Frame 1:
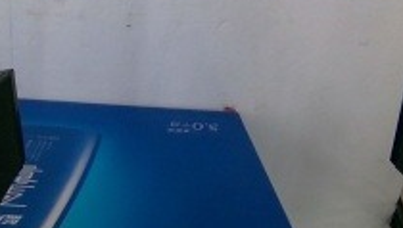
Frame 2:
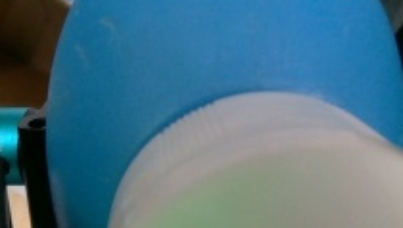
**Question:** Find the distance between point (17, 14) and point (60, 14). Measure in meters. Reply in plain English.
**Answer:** distance from point (17, 14) to point (60, 14) is roughly 0.038 meters

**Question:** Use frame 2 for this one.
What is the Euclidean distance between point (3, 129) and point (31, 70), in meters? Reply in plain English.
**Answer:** The Euclidean distance from point (3, 129) to point (31, 70) measures 0.295 meters.

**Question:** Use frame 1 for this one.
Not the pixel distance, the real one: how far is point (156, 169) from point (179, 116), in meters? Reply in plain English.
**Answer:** From point (156, 169) to point (179, 116) it is 0.070 meters.

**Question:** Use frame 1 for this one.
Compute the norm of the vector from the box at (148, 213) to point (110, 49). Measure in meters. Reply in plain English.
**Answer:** From the box at (148, 213) to point (110, 49) it is 0.128 meters.

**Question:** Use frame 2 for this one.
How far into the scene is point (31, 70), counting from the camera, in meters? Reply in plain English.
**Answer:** The camera is separated from point (31, 70) by 0.372 meters.

